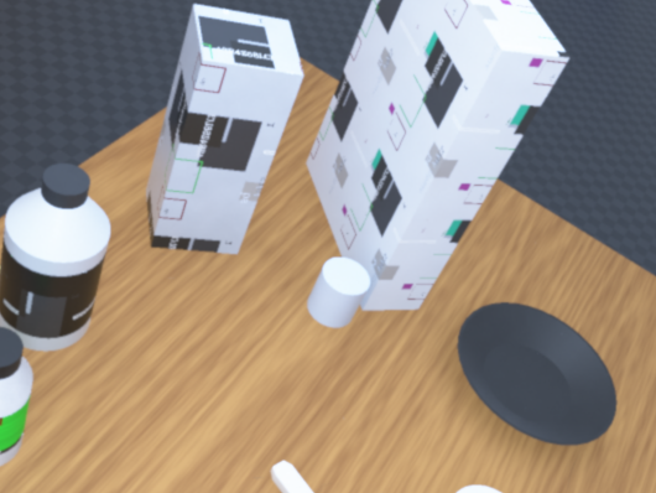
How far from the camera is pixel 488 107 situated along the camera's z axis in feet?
2.15

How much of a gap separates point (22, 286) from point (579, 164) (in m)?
1.95

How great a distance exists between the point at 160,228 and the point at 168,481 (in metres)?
0.22

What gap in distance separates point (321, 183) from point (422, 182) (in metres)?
0.19

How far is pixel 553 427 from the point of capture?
77.0 centimetres

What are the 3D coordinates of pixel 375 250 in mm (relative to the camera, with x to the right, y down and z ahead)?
(40, 4, 781)

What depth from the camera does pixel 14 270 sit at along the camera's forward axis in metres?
0.62

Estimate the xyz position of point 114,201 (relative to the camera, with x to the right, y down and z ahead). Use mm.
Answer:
(-184, -39, 798)

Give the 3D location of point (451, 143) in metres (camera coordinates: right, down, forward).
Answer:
(0.090, -0.075, 0.675)

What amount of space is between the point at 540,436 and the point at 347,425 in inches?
6.19

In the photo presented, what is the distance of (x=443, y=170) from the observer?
0.69 m

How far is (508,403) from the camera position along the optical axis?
77.8 centimetres

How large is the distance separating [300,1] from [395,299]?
1818mm

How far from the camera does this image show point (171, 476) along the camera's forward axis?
635mm

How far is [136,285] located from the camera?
2.433 ft

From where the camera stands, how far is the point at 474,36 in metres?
0.65

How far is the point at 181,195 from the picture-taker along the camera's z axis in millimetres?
736

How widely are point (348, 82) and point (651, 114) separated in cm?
206.7
